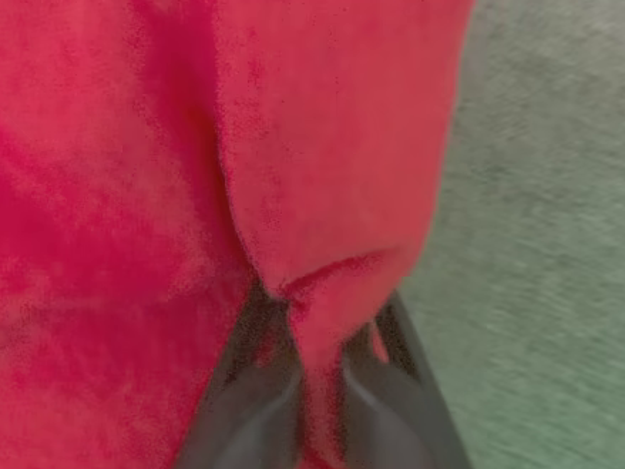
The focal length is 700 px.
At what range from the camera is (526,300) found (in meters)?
0.124

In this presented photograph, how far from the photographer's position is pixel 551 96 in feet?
0.392

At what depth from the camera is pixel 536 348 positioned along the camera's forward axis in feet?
0.410

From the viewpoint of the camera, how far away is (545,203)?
0.121 metres

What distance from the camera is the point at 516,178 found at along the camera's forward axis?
12.2 cm

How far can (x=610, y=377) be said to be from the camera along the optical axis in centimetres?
12.3

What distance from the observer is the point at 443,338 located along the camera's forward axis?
0.127m

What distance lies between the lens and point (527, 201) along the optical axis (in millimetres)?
122

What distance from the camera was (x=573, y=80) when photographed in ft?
0.389

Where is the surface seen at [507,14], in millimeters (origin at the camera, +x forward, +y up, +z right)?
(119, 38, 34)
